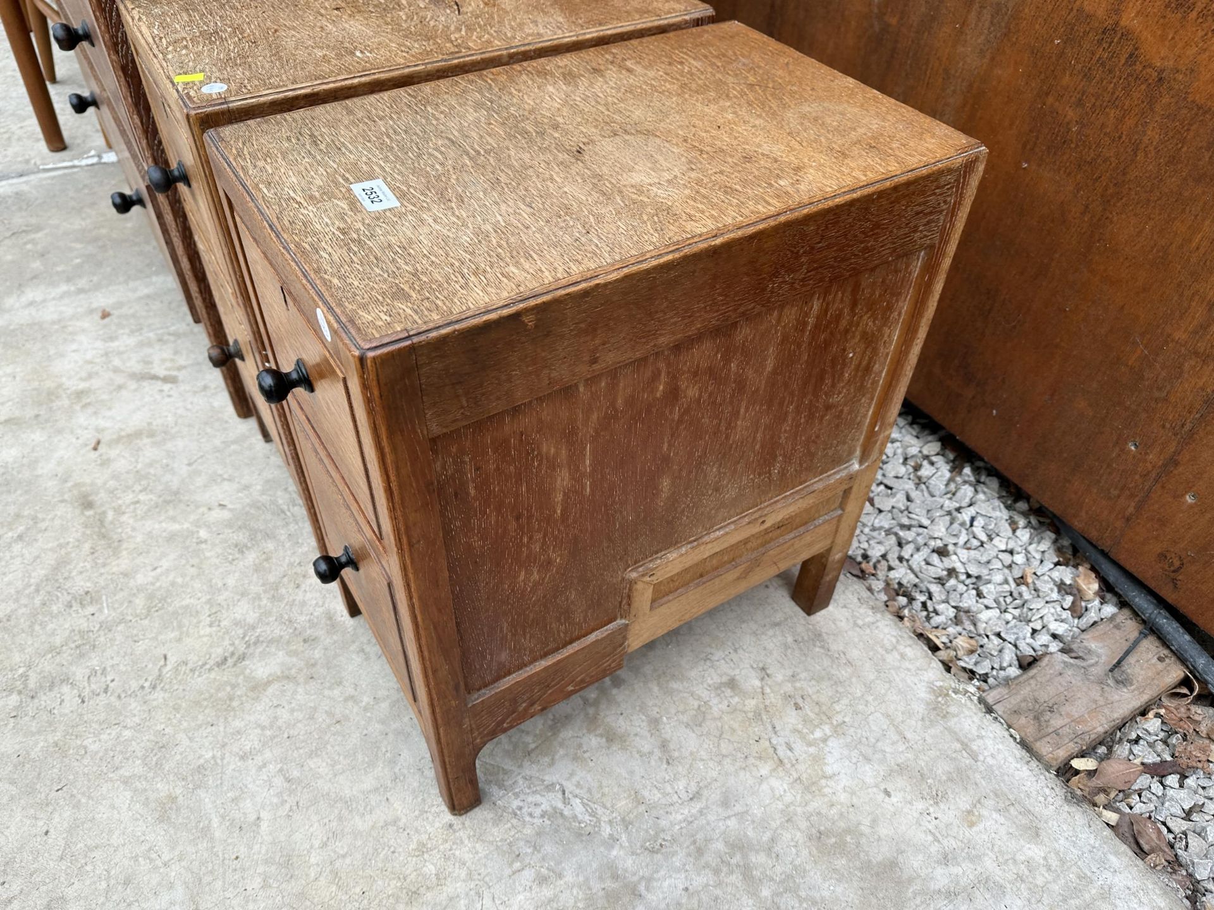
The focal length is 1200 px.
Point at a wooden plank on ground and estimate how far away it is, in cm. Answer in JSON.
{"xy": [1084, 689], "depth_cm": 149.1}
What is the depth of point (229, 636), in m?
1.527
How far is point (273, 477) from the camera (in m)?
1.751
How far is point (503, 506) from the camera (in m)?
1.023
